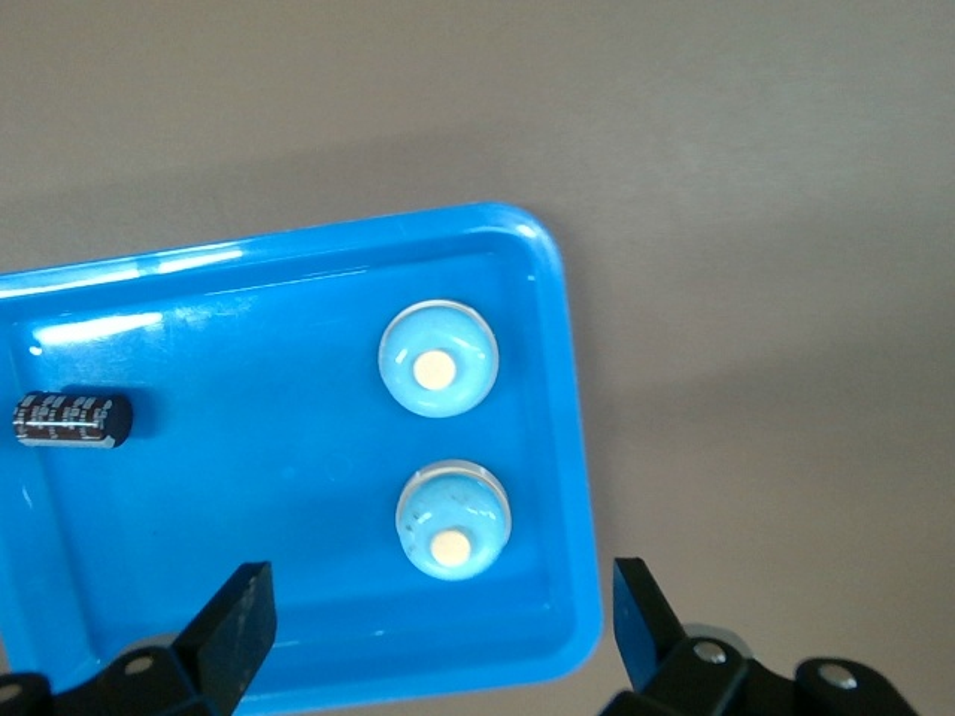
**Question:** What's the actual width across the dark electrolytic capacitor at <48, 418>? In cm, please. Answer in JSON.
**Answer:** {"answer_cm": 2.6}

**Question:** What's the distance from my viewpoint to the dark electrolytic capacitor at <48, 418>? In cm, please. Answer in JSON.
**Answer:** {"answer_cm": 29.6}

